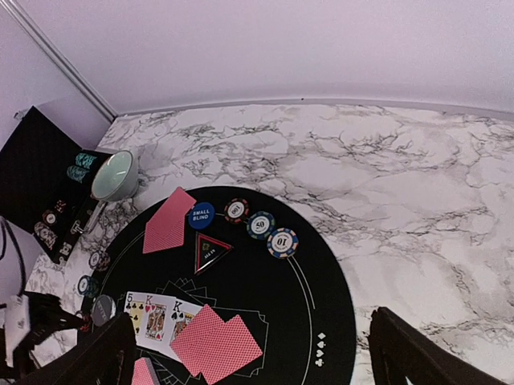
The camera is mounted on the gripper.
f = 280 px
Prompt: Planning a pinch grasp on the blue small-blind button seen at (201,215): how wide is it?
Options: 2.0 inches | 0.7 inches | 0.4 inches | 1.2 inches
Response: 2.0 inches

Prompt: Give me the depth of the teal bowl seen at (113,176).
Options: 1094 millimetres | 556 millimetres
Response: 556 millimetres

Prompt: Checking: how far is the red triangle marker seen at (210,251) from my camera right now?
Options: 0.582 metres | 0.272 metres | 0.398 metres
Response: 0.398 metres

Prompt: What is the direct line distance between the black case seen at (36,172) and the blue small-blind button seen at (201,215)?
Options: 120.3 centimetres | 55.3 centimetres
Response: 55.3 centimetres

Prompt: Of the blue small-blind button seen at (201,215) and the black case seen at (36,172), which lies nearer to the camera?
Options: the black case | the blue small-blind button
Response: the blue small-blind button

